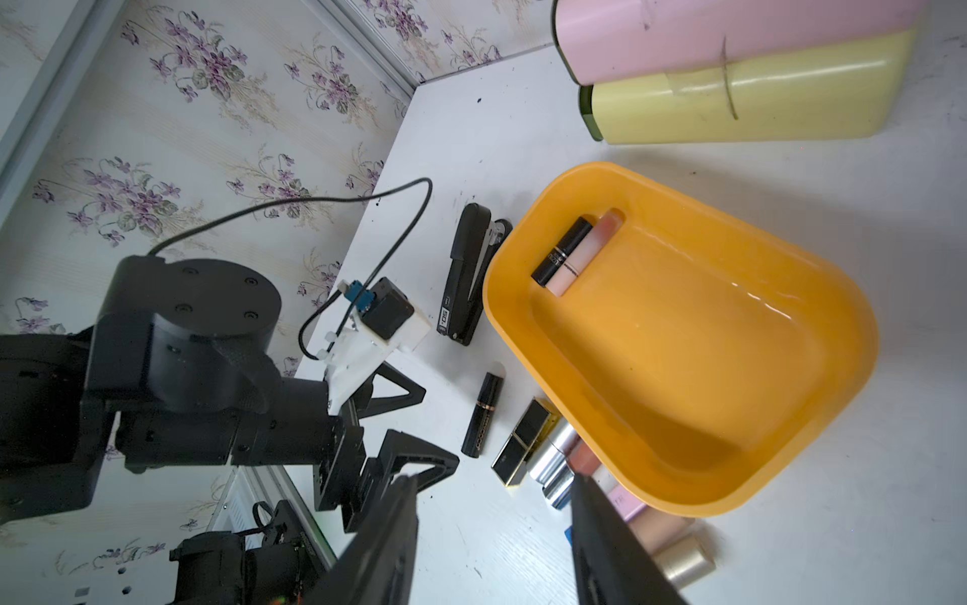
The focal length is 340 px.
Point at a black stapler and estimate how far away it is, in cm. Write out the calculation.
Position in the image: (478, 238)
Opposite edges: (445, 335), (490, 211)
Apparent size = √((490 − 445)² + (335 − 211)²) = 132 px
Real size ≈ 14.1 cm
Depth = focal length × real size / apparent size = 340 × 14.1 / 132 = 36.3 cm
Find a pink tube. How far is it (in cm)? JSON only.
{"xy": [609, 223], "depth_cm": 32.0}
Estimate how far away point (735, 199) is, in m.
0.28
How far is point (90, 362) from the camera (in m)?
0.17
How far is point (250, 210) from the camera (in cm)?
57.9
